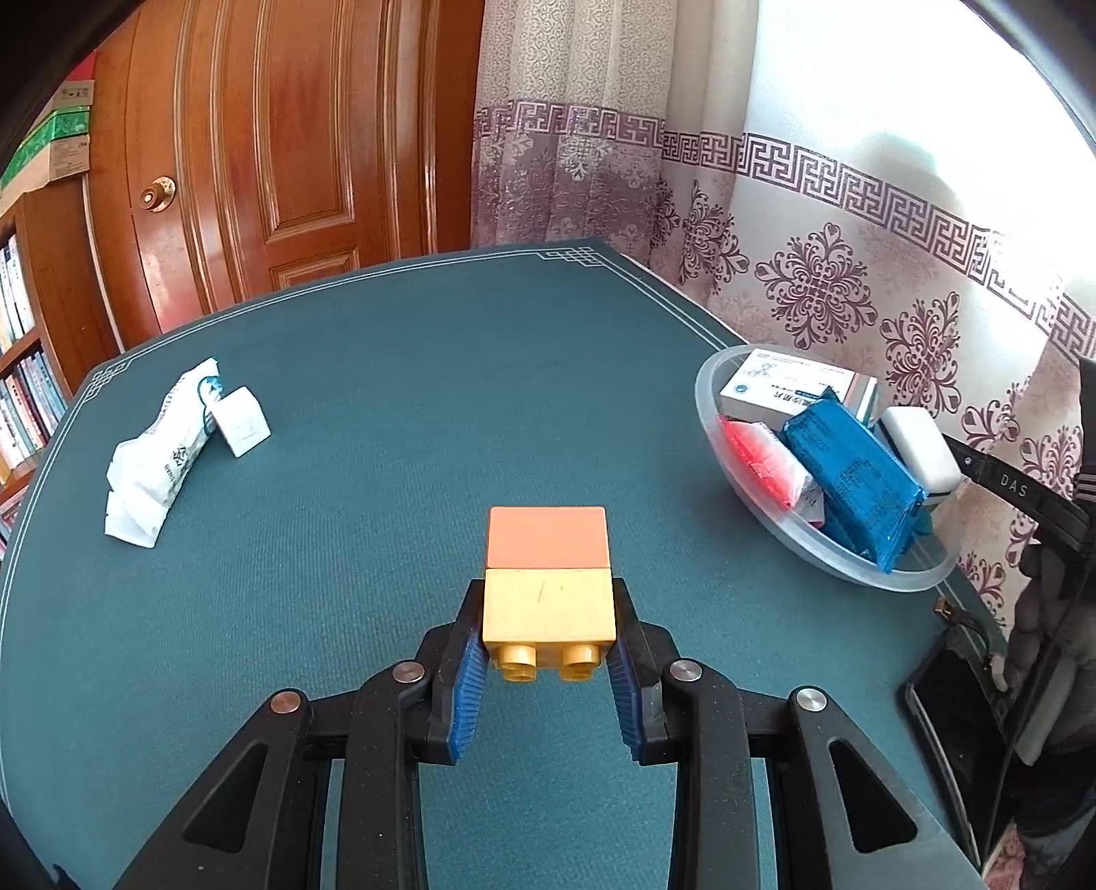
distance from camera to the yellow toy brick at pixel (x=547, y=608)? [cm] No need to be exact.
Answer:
10 centimetres.
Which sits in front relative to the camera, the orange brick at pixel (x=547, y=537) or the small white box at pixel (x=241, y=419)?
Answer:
The orange brick.
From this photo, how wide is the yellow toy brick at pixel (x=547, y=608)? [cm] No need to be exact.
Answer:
3 centimetres.
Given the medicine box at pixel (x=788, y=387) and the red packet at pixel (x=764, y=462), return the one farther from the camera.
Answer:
The medicine box.
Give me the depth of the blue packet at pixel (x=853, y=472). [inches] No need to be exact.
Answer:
7 inches.
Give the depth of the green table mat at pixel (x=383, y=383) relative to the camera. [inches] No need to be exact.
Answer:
11 inches.
